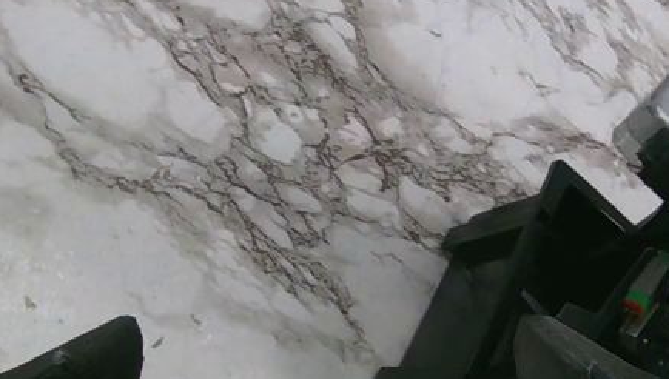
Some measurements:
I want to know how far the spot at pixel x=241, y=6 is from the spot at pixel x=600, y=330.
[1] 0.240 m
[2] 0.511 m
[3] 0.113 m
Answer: 1
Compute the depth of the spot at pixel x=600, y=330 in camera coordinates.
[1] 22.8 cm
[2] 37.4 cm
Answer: 1
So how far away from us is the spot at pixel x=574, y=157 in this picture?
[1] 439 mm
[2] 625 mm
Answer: 1
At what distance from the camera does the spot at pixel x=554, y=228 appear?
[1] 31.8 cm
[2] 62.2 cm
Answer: 1
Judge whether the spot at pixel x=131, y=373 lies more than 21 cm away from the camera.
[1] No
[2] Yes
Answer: 1
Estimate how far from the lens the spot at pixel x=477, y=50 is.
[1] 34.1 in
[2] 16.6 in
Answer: 2
